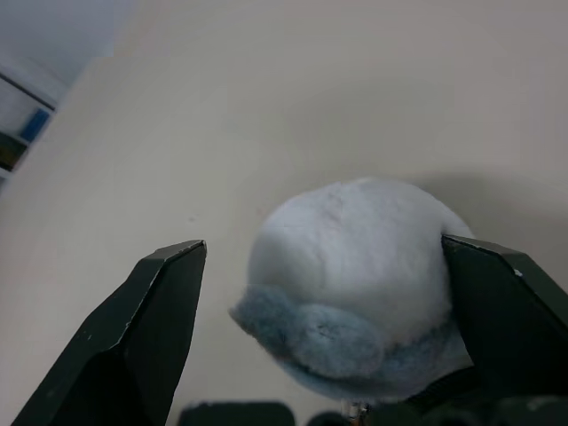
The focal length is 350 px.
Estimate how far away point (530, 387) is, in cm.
6.8
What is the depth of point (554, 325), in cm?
6.1
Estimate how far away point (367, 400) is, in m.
0.079
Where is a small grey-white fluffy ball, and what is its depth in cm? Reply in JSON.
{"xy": [354, 267], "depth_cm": 8.3}
